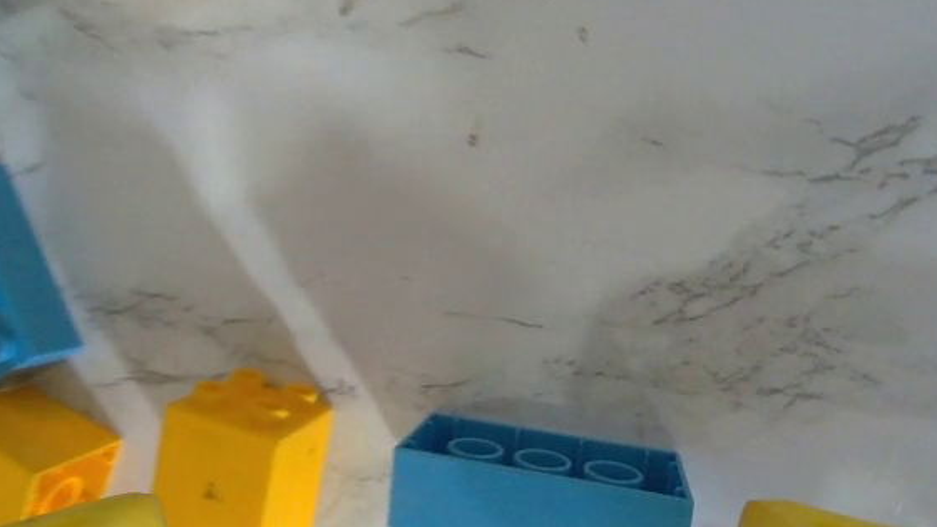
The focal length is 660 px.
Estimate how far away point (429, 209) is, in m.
0.172
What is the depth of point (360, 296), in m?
0.178
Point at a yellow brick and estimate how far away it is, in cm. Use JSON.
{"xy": [241, 454], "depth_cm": 15.4}
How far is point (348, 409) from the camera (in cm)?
18.1
